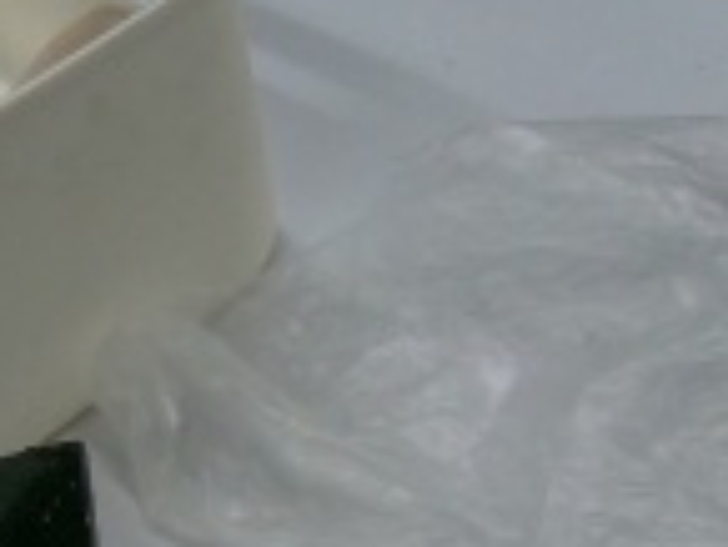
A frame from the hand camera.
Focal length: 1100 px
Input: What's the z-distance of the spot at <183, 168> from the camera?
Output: 26.2 cm
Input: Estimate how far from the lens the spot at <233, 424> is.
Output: 27.1 cm
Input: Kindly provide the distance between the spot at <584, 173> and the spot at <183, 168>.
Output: 12.4 cm
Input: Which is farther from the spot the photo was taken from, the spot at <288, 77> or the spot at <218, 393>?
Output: the spot at <288, 77>
